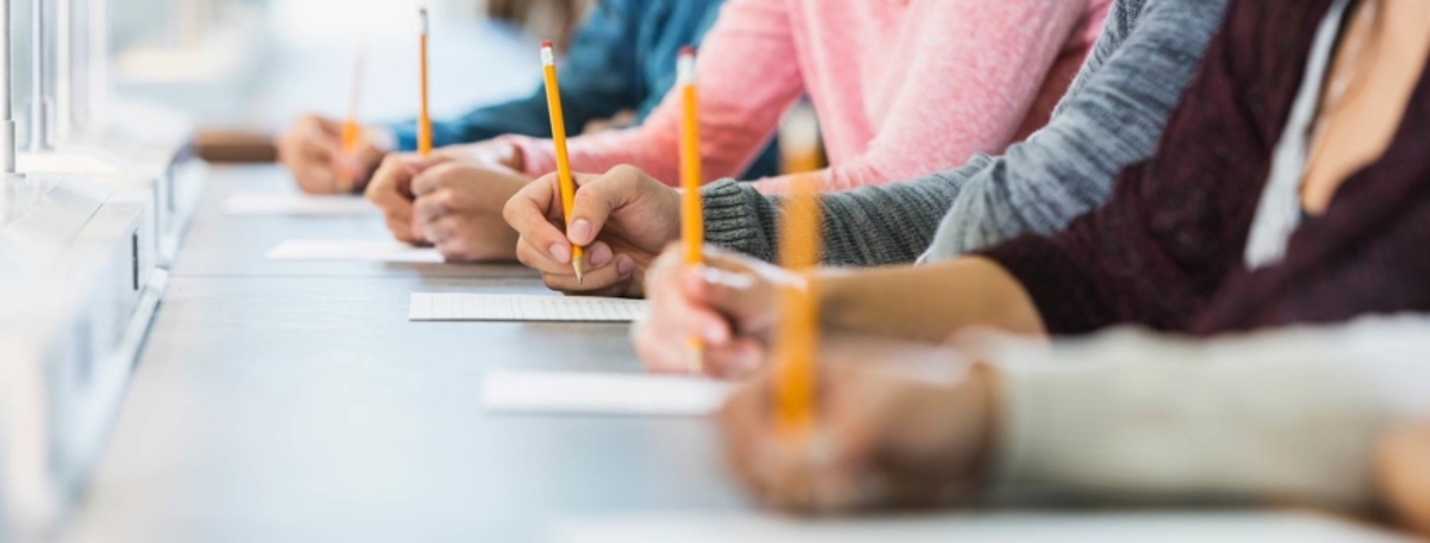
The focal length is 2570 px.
Q: Could you estimate how far the yellow pencil at [693, 183] is from the camera (meters)? Just the number.
A: 1.38
Q: Could you tell me how long the yellow pencil at [693, 183] is in the real world (meters)? Just the number.
A: 0.18
Q: Looking at this photo, what's the depth of the exam paper at [603, 393] (meters)? Just the number.
A: 1.41
